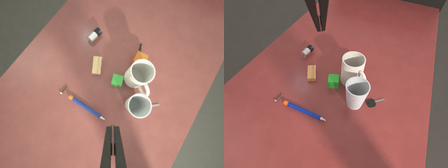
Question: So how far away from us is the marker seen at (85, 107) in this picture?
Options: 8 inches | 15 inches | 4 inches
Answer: 15 inches

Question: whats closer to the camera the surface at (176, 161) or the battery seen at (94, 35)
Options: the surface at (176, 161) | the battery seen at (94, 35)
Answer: the battery seen at (94, 35)

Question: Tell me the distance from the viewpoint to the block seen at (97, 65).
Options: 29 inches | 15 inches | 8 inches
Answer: 15 inches

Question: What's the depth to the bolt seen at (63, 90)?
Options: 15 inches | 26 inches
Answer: 15 inches

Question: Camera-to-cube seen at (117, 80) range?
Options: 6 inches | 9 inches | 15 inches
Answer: 15 inches

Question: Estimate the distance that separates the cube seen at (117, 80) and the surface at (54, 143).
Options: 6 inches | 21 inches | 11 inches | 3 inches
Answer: 11 inches

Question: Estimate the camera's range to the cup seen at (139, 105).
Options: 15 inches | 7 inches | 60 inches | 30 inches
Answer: 15 inches

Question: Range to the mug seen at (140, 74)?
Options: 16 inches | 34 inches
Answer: 16 inches

